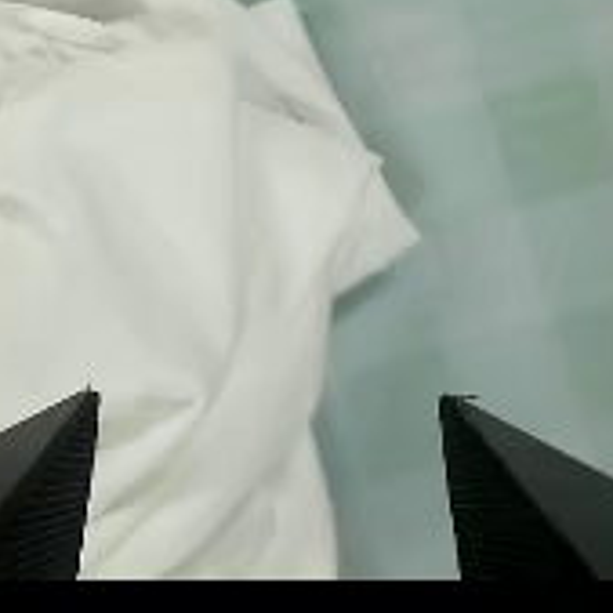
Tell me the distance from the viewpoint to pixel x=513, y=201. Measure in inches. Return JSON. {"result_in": 12.0}
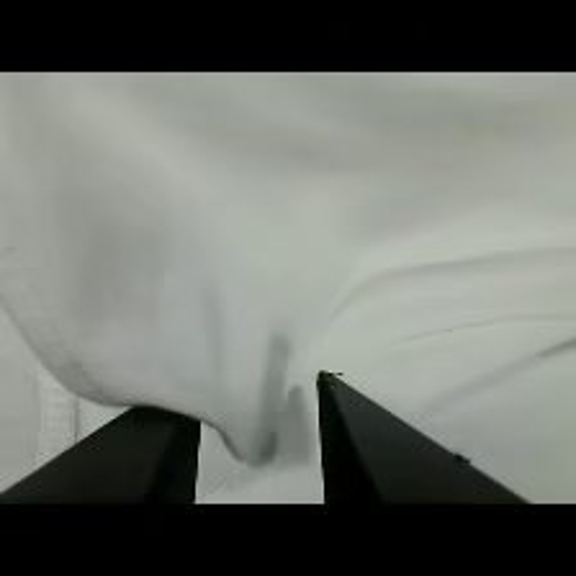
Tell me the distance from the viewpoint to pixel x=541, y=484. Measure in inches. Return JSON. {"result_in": 10.2}
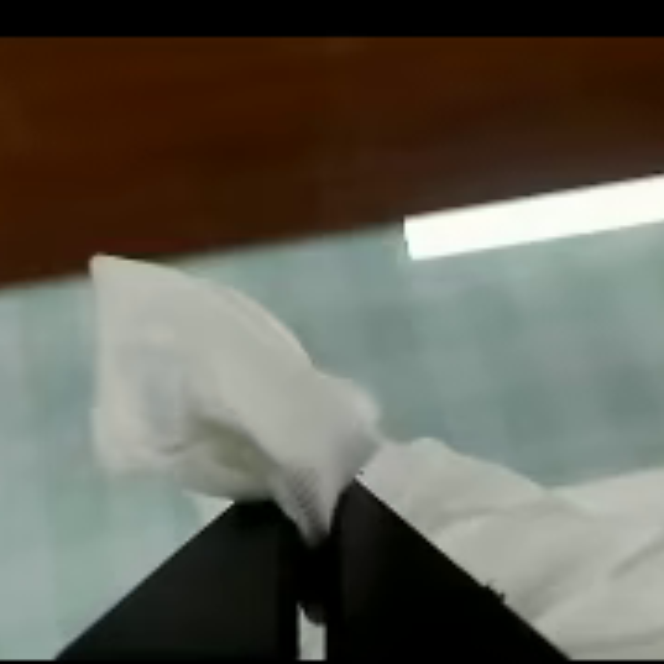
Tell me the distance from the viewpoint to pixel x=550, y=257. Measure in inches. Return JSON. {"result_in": 26.1}
